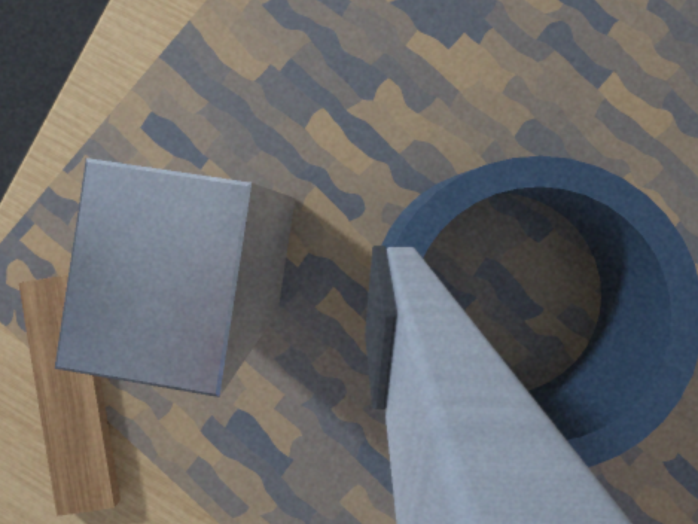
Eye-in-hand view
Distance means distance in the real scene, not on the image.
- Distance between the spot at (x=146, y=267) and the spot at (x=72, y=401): 13.6 centimeters
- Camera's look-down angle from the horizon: 85°
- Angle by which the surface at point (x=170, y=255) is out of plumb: 90°
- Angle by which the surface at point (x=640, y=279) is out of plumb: 0°
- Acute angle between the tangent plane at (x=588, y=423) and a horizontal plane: 90°
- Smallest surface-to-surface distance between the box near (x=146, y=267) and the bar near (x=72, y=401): 4.1 centimeters
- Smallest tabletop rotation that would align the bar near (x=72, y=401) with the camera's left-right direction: 80°
